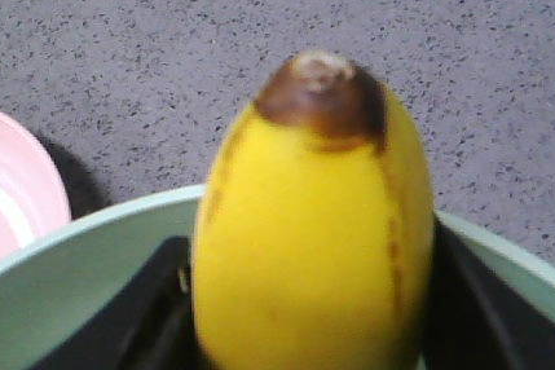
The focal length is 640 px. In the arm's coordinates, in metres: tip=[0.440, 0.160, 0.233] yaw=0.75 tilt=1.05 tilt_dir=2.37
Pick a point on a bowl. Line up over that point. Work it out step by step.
Bowl: pixel (29, 303)
Where the gripper would land: (312, 281)
Error right in the picture ≈ -0.070 m
Error up in the picture ≈ 0.012 m (measured parallel to the ground, though from here the point appears below the landing spot)
Picture right, in the arm's axes = (cos(yaw), sin(yaw)) = (cos(0.75), sin(0.75)) = (0.732, 0.682)
Picture up, in the arm's axes = (-sin(yaw), cos(yaw)) = (-0.682, 0.732)
Move = error right * picture right + error up * picture up = -0.070 * (0.732, 0.682) + 0.012 * (-0.682, 0.732) = (-0.059, -0.039) m
Goal = tip + move = (0.440, 0.160) + (-0.059, -0.039) = (0.381, 0.121) m
Distance to move = sqrt((-0.059)^2 + (-0.039)^2) = 0.071 m
Lined up already (within 0.02 m)? 0.071 >= 0.02, so no
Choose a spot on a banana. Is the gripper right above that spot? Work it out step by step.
Banana: pixel (313, 238)
Where the gripper would land: (312, 281)
Error right in the picture ≈ 0.004 m
Error up in the picture ≈ -0.012 m (measured parallel to the ground, though from here the point appears above the landing spot)
Picture right, in the arm's axes = (cos(yaw), sin(yaw)) = (cos(0.75), sin(0.75)) = (0.732, 0.682)
Picture up, in the arm's axes = (-sin(yaw), cos(yaw)) = (-0.682, 0.732)
Move = error right * picture right + error up * picture up = 0.004 * (0.732, 0.682) + (-0.012) * (-0.682, 0.732) = (0.011, -0.006) m
Goal = tip + move = (0.440, 0.160) + (0.011, -0.006) = (0.451, 0.154) m
Distance to move = sqrt(0.011^2 + (-0.006)^2) = 0.013 m
Lined up (within 0.02 m)? 0.013 < 0.02, so yes
